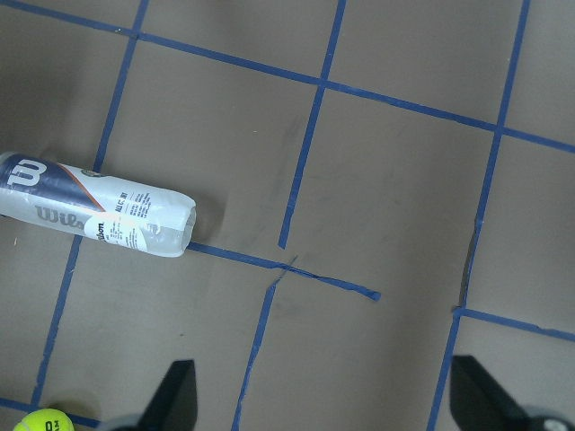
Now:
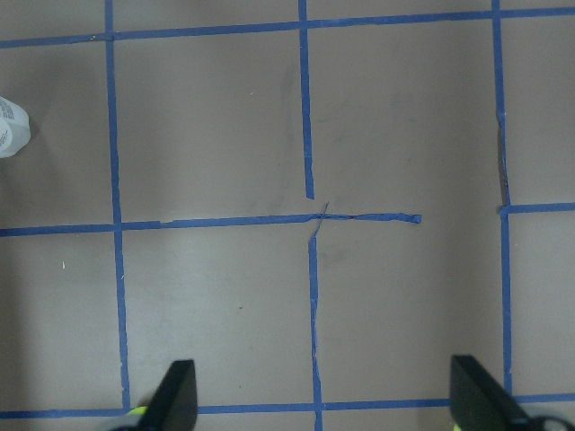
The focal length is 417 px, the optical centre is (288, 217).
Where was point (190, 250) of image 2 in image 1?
[149, 263]
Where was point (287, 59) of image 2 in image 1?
[297, 110]
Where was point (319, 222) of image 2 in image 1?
[283, 272]
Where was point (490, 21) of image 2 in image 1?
[492, 133]
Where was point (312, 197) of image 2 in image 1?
[283, 247]
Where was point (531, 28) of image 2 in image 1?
[526, 151]
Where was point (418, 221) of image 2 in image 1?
[376, 298]
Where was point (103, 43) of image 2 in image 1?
[127, 39]
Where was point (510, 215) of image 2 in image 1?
[463, 317]
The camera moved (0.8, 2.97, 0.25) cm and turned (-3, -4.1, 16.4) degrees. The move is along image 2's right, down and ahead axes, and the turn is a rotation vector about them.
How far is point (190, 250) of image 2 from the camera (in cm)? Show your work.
Same point in image 1: (149, 263)
Lens distortion: small
With the camera's turn undone = (149, 263) rotated by (3, 4.1, -16.4) degrees = (197, 273)
Disparity in y = 273 - 250 = 23 px
Pixels from centre = 273 - 217 = 56 px
Depth = (focal length * move down - pixels from centre * move ahead) / disparity = (417 * 2.97 - 56 * 0.25) / 23 = (1238.49 - 14) / 23 = 1224.49 / 23 = 53.2 cm
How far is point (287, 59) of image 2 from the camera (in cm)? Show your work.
Same point in image 1: (297, 110)
Lens distortion: small
With the camera's turn undone = (297, 110) rotated by (3, 4.1, -16.4) degrees = (293, 84)
Disparity in y = 84 - 59 = 25 px
Pixels from centre = 84 - 217 = -133 px
Depth = (focal length * move down - pixels from centre * move ahead) / disparity = (417 * 2.97 - (-133) * 0.25) / 25 = (1238.49 - (-33.25)) / 25 = 1271.74 / 25 = 50.9 cm
